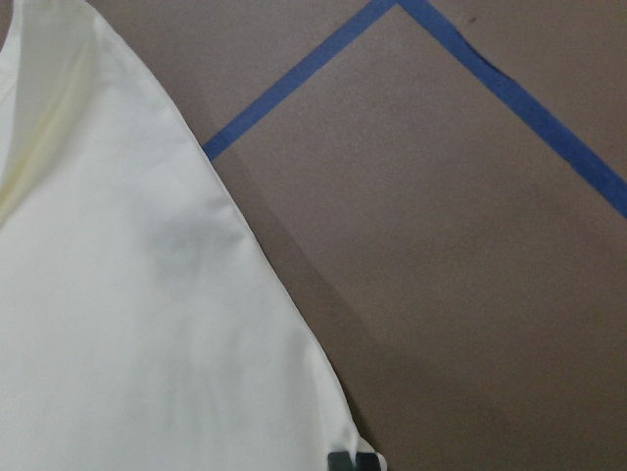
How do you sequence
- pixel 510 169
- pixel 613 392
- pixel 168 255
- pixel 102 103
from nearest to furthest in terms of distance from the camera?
1. pixel 613 392
2. pixel 510 169
3. pixel 168 255
4. pixel 102 103

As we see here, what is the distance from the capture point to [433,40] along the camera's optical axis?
209 mm

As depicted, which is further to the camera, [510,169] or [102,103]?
[102,103]

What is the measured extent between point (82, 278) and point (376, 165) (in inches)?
6.03

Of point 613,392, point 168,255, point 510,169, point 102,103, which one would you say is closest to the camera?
point 613,392

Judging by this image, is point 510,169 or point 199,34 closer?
point 510,169

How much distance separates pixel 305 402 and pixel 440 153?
0.390 ft

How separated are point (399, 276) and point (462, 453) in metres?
0.071

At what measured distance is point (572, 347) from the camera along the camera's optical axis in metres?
0.169

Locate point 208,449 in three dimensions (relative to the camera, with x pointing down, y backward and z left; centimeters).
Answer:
(9.1, -19.2, 4.5)

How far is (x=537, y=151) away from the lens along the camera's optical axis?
0.612 feet

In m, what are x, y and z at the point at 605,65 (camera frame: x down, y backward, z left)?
(-0.070, -0.186, -0.120)

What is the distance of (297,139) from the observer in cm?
21.7

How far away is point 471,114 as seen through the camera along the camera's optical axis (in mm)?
197

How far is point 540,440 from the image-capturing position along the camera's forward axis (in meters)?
0.166

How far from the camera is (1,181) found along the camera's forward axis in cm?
25.9

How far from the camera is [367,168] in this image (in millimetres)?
204

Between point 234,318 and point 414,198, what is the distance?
0.094 m

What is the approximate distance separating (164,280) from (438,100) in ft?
0.490

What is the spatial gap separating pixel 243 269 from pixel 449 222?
0.091 meters

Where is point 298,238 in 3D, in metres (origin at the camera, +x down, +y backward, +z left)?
(0.002, -0.206, 0.007)

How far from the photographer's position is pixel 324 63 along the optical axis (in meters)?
0.221

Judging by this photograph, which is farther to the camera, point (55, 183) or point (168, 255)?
point (55, 183)
